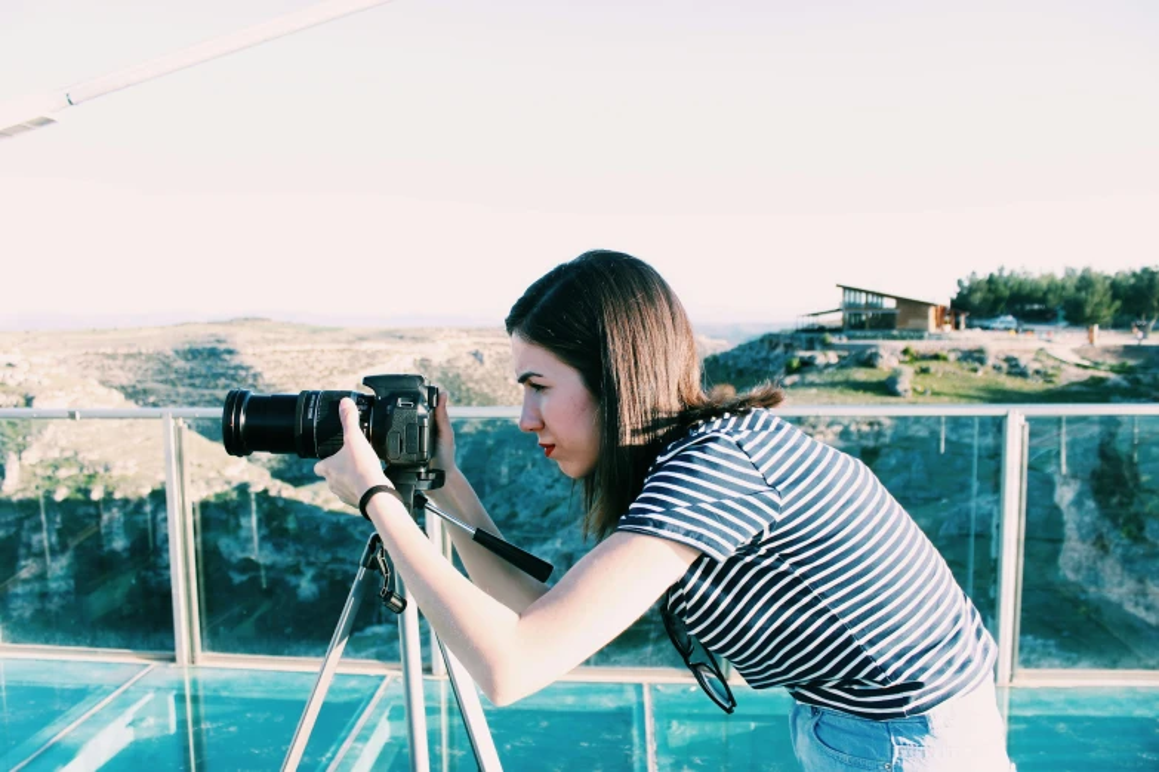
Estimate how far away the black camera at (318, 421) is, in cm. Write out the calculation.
Endpoints: (221, 420), (433, 420)
Actual span ≈ 33.3 cm
Span in the image = 433 − 221 = 212 px
Focal length ≈ 840 px
Distance from the camera = focal length × actual span ÷ span in the image = 840 × 33.3 ÷ 212 = 131.9 cm
